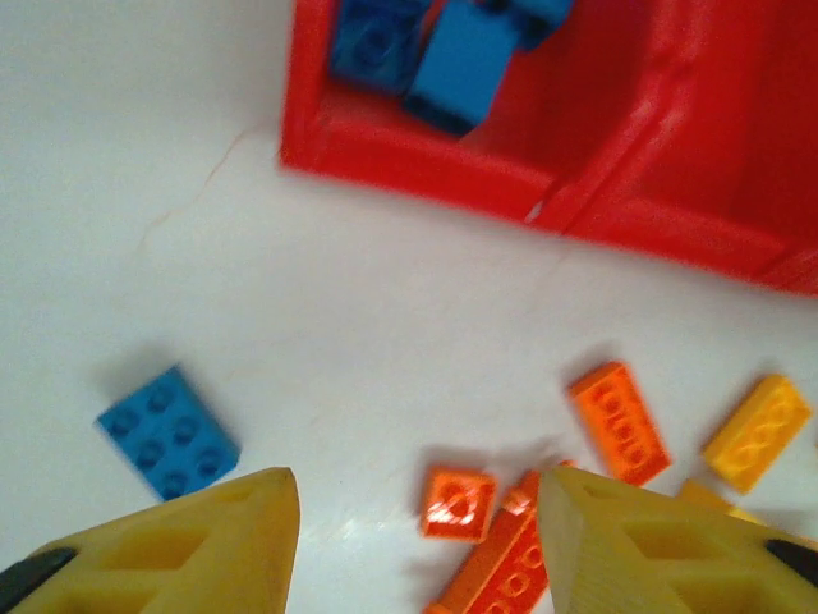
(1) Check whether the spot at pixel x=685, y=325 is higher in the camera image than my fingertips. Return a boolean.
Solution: true
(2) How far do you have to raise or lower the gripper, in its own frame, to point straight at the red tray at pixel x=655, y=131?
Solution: 0.052 metres up
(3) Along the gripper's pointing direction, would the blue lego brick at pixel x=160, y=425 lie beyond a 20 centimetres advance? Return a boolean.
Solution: false
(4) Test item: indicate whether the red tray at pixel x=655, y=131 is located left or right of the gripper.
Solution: right
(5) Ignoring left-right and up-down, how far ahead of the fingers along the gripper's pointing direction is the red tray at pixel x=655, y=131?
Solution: 0.112 metres
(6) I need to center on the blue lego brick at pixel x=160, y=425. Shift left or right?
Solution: left
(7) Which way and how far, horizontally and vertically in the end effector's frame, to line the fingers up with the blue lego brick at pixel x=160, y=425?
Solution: 0.099 metres to the left, then 0.054 metres down
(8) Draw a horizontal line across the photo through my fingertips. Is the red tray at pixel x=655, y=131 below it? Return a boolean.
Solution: false
